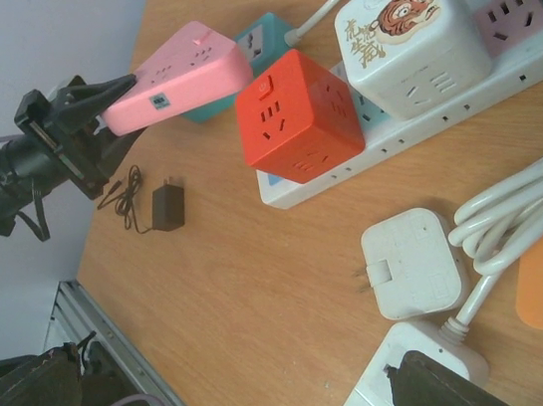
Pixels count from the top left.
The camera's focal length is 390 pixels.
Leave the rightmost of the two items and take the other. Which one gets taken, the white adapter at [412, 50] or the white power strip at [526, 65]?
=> the white adapter
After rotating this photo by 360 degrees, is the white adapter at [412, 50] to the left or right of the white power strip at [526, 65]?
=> left
